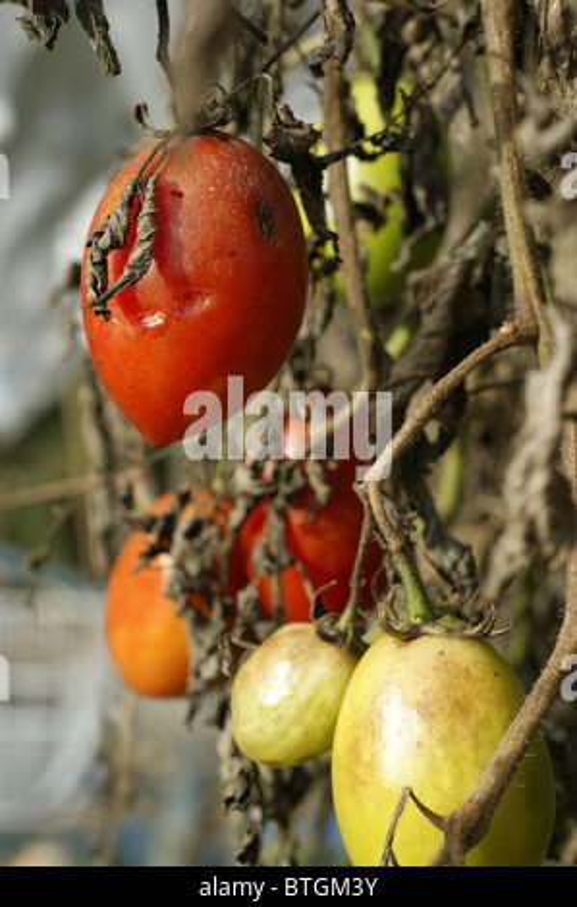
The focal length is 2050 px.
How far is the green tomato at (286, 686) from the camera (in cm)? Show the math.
Edge pixels: (293, 623), (293, 767)
Actual span ≈ 3.2 cm
Span in the image = 767 − 623 = 144 px
Depth = focal length × actual span / span in the image = 2050 × 3.2 / 144 = 45.6 cm
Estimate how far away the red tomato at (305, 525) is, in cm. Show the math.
Edge pixels: (334, 461), (368, 608)
Actual span ≈ 4.0 cm
Span in the image = √((368 − 334)² + (608 − 461)²) = 151 px
Depth = focal length × actual span / span in the image = 2050 × 4.0 / 151 = 54.3 cm
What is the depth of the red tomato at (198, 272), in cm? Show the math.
Edge pixels: (174, 142), (174, 443)
Actual span ≈ 6.4 cm
Span in the image = 443 − 142 = 301 px
Depth = focal length × actual span / span in the image = 2050 × 6.4 / 301 = 43.6 cm
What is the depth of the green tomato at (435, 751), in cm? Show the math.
Edge pixels: (424, 636), (424, 866)
Actual span ≈ 4.7 cm
Span in the image = 866 − 636 = 230 px
Depth = focal length × actual span / span in the image = 2050 × 4.7 / 230 = 41.9 cm
